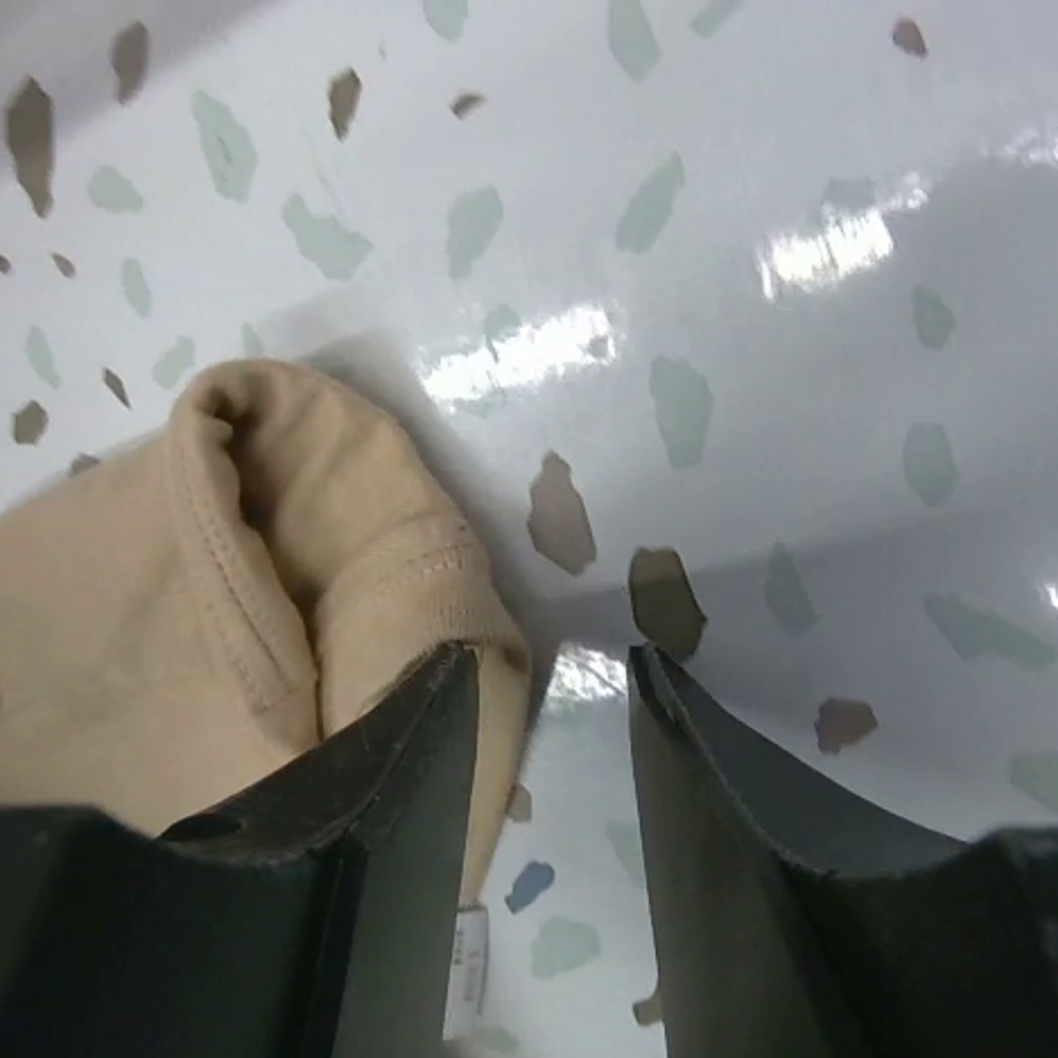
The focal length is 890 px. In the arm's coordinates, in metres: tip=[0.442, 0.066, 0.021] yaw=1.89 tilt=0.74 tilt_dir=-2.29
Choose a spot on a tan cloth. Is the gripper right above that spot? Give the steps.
Tan cloth: at (195, 609)
Spot straight below the gripper: (574, 644)
Gap right in the image ≈ -0.074 m
Gap up in the image ≈ 0.001 m
Image right, in the arm's axes = (cos(yaw), sin(yaw)) = (cos(1.89), sin(1.89)) = (-0.314, 0.949)
Image up, in the arm's axes = (-sin(yaw), cos(yaw)) = (-0.949, -0.314)
Move = gap right × image right + gap up × image up = -0.074 × (-0.314, 0.949) + 0.001 × (-0.949, -0.314) = (0.022, -0.071) m
Target = tip + move = (0.442, 0.066) + (0.022, -0.071) = (0.464, -0.005) m
Distance to move = √(0.022² + (-0.071)²) = 0.074 m
Lined up (within 0.02 m)? 0.074 ≥ 0.02, so no
